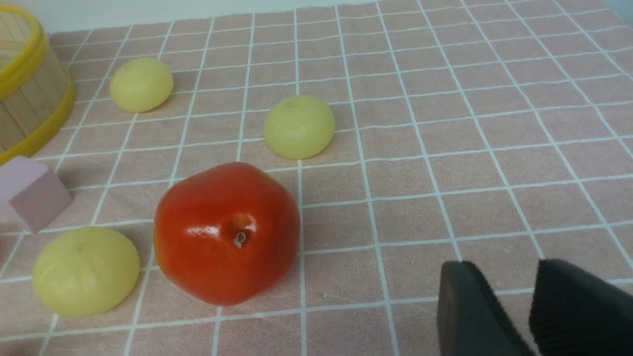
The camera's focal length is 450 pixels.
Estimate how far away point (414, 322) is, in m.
0.245
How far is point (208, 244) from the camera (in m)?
0.211
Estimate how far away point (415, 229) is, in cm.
28.9
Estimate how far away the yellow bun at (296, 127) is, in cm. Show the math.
True span ≈ 5.3 cm
Endpoints: (263, 127), (335, 127)
Span in the image = 335 - 263 = 72 px
Distance = focal length * true span / span in the image = 450 * 5.3 / 72 = 33.1 cm
